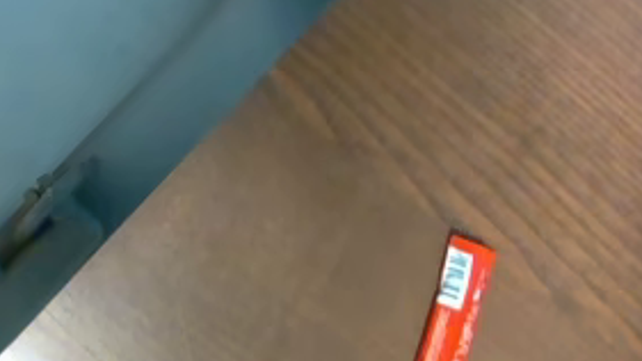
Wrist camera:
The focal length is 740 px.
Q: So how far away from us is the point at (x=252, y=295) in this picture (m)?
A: approximately 0.42 metres
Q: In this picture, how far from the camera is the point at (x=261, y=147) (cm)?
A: approximately 43 centimetres
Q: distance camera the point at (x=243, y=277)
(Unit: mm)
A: approximately 422 millimetres
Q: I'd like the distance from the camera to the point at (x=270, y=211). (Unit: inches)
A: approximately 17 inches
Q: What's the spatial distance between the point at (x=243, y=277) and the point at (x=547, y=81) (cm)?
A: approximately 22 centimetres
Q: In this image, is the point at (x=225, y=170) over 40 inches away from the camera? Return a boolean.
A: false
